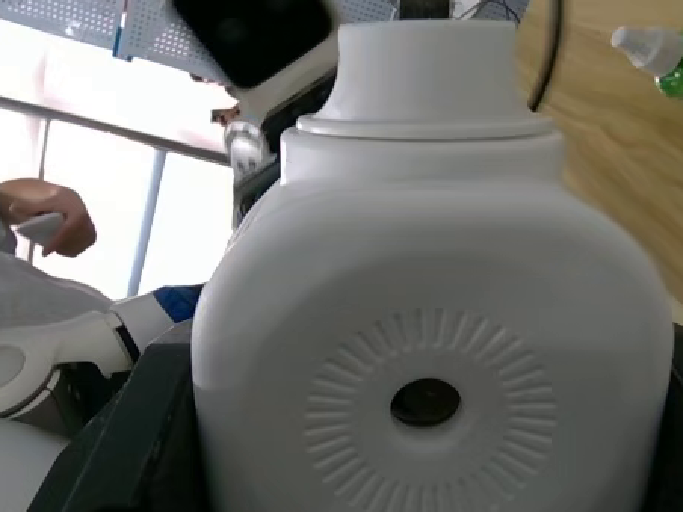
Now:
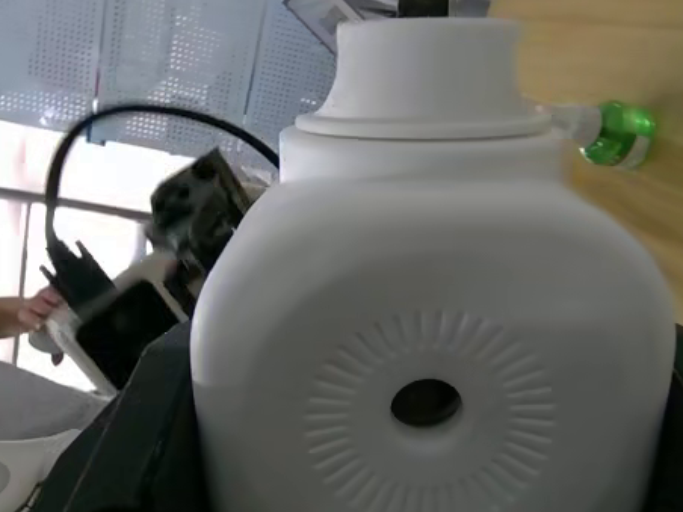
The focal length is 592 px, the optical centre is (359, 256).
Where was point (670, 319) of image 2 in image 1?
on the gripper
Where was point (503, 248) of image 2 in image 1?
moved
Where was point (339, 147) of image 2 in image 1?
moved
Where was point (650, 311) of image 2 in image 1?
on the gripper
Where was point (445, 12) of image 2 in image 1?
on the gripper
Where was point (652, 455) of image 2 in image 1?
on the gripper
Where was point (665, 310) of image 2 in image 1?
on the gripper
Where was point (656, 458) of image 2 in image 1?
on the gripper
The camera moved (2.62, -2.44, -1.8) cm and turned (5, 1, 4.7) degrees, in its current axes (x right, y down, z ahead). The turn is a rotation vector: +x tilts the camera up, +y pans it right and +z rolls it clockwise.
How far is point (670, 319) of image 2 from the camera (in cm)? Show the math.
Match in image 1: it moves with the camera, so can't triangulate
Depth by eye ~ 6.9 cm
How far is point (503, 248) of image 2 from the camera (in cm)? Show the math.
Match in image 1: it moved, so can't triangulate
Depth by eye ~ 6.4 cm
